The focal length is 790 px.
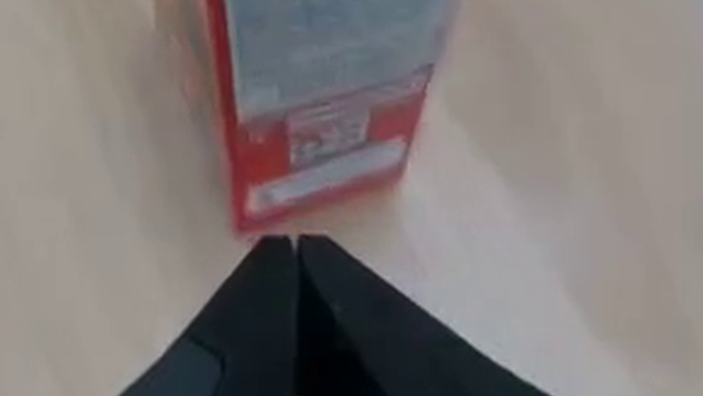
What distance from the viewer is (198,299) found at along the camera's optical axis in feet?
0.599

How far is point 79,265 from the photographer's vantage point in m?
0.184

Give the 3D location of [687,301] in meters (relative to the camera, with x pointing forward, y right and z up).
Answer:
(0.188, 0.072, -0.022)

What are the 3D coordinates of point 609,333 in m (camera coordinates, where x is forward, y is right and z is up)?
(0.185, 0.054, -0.029)

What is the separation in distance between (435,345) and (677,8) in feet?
0.568

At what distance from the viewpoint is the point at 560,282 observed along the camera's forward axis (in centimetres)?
18.9

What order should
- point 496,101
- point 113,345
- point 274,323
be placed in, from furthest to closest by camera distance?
point 496,101 → point 113,345 → point 274,323

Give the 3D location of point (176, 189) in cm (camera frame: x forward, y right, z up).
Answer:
(19.2, -4.3, 0.2)

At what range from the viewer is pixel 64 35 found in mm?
207

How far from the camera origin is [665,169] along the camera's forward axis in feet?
0.657

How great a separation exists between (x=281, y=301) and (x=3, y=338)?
277mm

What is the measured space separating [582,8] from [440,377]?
169 millimetres

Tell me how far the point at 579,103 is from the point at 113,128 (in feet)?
0.385

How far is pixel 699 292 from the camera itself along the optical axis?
0.189 meters

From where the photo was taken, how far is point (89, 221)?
18.8 centimetres

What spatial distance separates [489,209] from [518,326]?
0.091 ft

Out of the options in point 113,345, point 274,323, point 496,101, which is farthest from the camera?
point 496,101

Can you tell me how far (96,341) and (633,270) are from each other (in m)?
0.122

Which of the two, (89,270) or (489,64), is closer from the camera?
(89,270)

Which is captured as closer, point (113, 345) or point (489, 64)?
point (113, 345)

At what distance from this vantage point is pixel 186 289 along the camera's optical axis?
0.183m

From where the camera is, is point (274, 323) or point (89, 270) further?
point (89, 270)

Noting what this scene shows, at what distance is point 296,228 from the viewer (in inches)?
7.55
